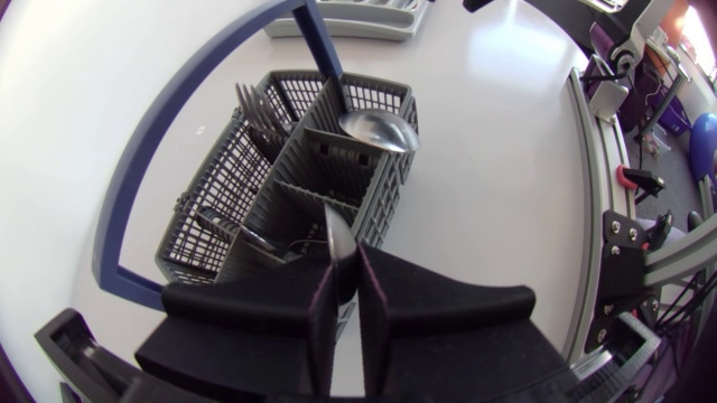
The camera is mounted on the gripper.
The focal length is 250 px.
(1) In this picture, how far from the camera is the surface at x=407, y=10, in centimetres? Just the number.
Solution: 40.3
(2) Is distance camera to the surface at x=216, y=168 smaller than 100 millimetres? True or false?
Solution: False
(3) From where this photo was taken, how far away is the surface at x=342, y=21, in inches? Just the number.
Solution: 15.6
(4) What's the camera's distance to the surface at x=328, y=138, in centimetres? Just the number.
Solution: 19.9
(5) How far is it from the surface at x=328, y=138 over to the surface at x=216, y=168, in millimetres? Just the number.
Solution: 109
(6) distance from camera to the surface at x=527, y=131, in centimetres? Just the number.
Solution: 28.1
